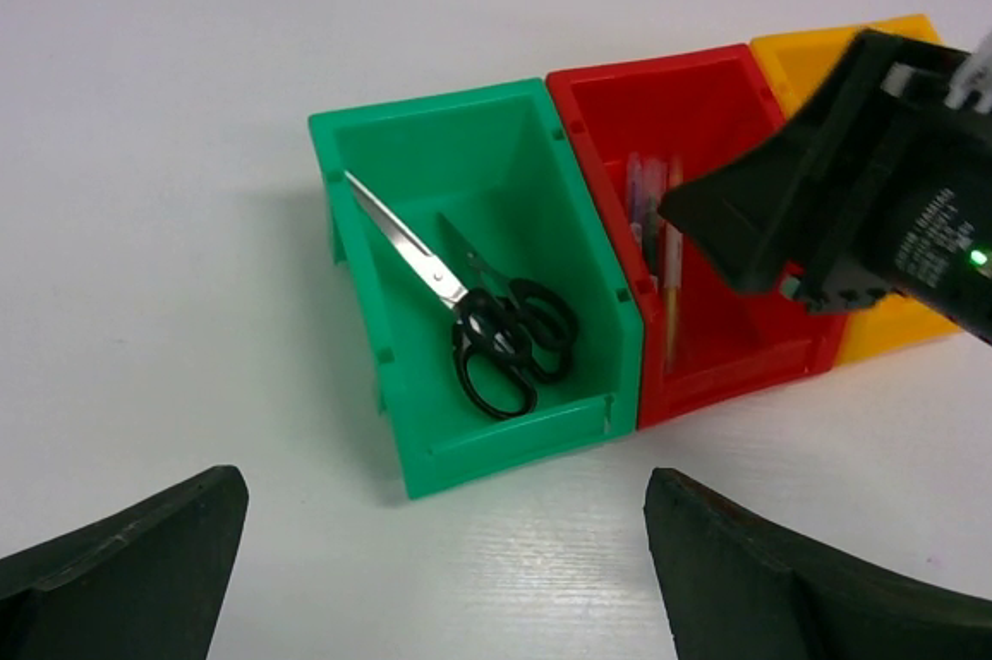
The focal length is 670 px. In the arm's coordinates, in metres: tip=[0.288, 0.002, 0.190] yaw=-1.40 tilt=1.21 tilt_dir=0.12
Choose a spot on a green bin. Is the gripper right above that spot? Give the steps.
Green bin: at (429, 132)
Spot straight below the gripper: (408, 560)
Offset right in the image ≈ 0.003 m
Offset up in the image ≈ 0.193 m
Image right, in the arm's axes = (cos(yaw), sin(yaw)) = (cos(-1.40), sin(-1.40)) = (0.170, -0.985)
Image up, in the arm's axes = (-sin(yaw), cos(yaw)) = (0.985, 0.170)
Move = offset right × image right + offset up × image up = 0.003 × (0.170, -0.985) + 0.193 × (0.985, 0.170) = (0.191, 0.030) m
Goal = tip + move = (0.288, 0.002) + (0.191, 0.030) = (0.479, 0.032) m
Distance to move = √(0.191² + 0.030²) = 0.193 m
Lined up (within 0.02 m)? 0.193 ≥ 0.02, so no
